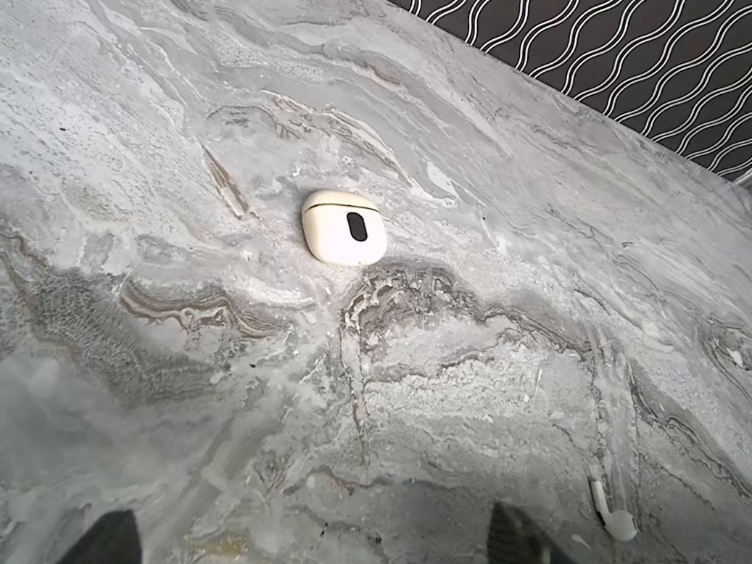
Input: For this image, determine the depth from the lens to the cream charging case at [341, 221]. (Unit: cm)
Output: 28.7 cm.
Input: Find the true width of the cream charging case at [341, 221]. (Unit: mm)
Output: It measures about 50 mm.
